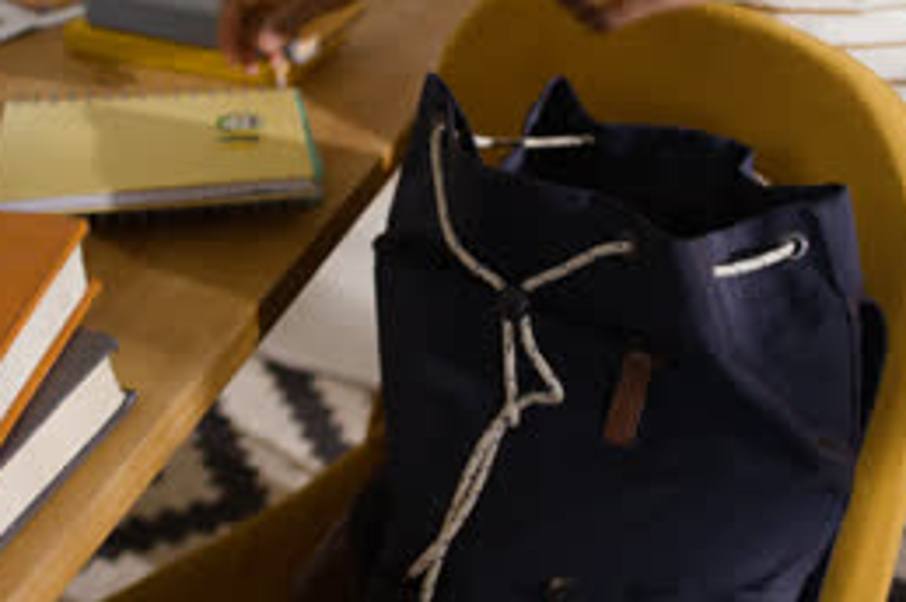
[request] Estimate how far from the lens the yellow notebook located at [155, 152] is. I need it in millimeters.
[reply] About 1114 mm from the camera.
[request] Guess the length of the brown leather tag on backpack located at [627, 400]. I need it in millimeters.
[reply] I'd put the brown leather tag on backpack located at [627, 400] at 49 mm.
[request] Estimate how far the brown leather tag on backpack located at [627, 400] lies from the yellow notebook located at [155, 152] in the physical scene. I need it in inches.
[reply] About 13.7 in apart.
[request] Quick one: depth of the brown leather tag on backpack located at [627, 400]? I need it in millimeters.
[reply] That's 928 mm.
